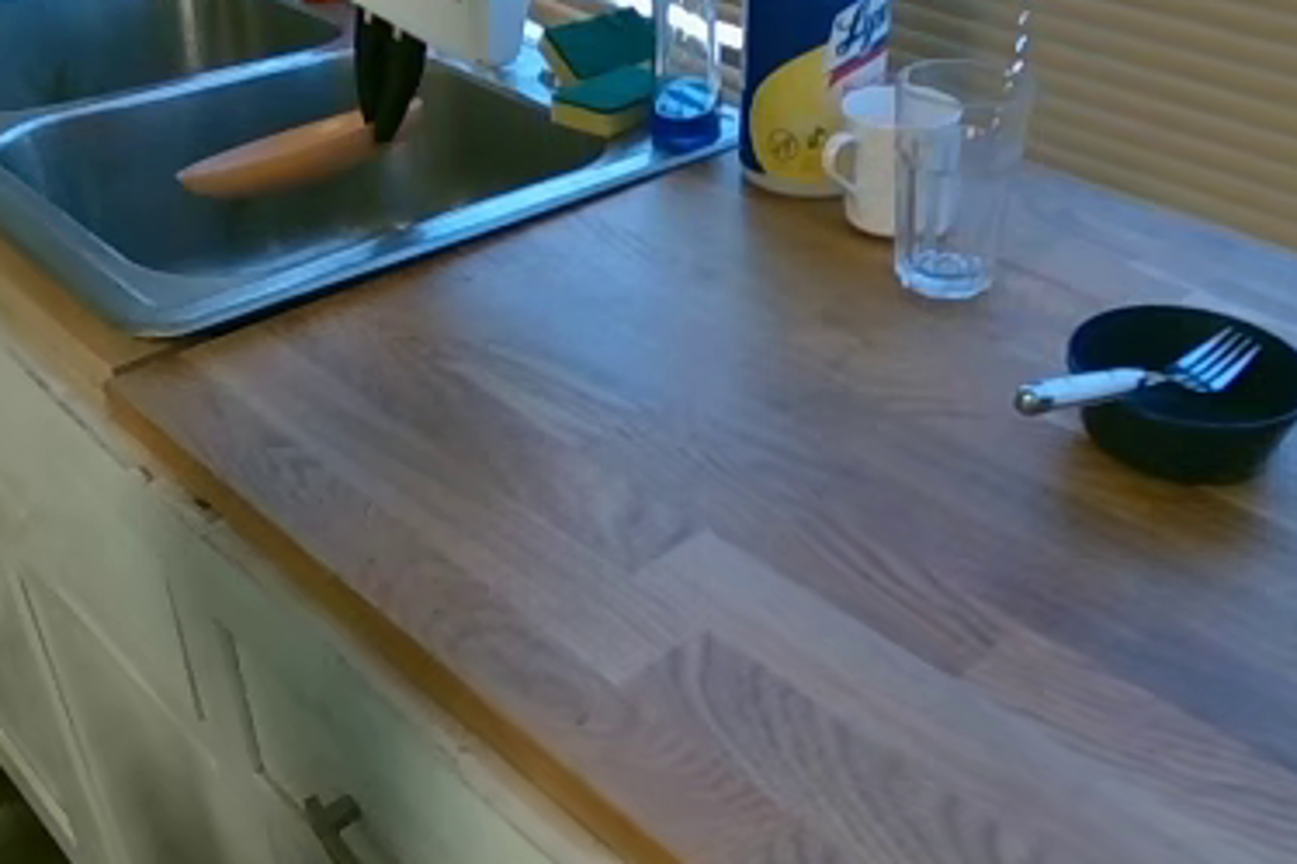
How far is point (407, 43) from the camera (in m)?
0.93
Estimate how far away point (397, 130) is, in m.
0.99
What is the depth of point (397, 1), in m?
0.91
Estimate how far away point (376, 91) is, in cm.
96.5
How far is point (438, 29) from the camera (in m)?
0.90
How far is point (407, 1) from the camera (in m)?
0.91
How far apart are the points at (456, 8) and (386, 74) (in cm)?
9.6
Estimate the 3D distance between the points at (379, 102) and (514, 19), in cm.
14.0
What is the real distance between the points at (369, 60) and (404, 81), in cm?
2.9
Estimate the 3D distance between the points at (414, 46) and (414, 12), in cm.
3.3
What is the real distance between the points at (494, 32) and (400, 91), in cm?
11.9
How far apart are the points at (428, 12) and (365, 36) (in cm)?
7.5
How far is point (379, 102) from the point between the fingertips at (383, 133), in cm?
3.2
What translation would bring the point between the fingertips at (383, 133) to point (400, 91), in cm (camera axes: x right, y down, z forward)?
2.0, -2.3, -3.3
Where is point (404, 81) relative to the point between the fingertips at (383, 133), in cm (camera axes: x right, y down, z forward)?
2.4, -2.9, -3.8
